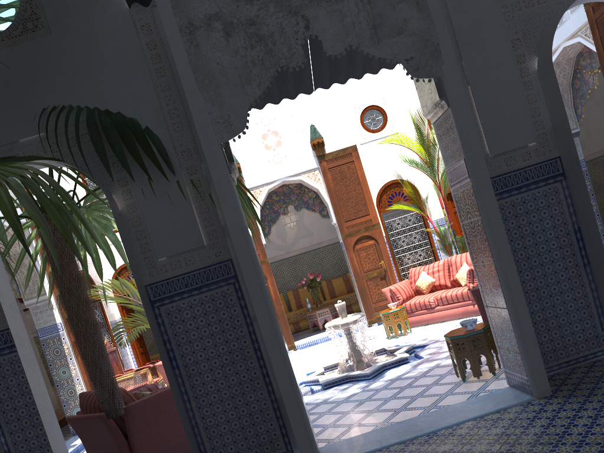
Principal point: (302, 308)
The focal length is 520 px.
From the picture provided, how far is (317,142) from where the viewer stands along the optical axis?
7.16 meters

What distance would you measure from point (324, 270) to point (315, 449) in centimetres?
733

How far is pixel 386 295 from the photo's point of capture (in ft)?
21.0

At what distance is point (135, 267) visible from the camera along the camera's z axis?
2.63 metres

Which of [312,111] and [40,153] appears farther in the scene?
[312,111]

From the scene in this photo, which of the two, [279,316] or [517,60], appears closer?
[517,60]

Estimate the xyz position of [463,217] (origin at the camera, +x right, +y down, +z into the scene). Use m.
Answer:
(0.84, -0.47, 2.68)

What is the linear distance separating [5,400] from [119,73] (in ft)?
5.85

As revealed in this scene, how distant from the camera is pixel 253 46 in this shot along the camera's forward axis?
2.37 meters

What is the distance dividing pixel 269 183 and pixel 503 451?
582cm

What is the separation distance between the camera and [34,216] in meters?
2.20

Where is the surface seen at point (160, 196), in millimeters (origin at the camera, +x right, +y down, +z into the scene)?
(-730, -576, 2658)

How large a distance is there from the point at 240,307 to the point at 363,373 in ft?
6.59

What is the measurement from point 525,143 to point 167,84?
74.3 inches

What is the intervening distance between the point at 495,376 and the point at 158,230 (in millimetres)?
2281

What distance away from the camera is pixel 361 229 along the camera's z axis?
7.27m

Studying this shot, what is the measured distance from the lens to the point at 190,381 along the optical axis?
2.72m

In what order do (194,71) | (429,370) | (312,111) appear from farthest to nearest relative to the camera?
(312,111) → (429,370) → (194,71)

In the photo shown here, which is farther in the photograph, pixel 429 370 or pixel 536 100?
pixel 429 370

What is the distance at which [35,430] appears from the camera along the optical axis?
106 inches

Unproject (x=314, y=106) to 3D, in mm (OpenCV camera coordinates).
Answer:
(169, -2819, 7222)

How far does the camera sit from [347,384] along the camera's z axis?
14.6 ft

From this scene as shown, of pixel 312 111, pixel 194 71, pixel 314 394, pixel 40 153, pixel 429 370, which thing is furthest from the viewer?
pixel 312 111
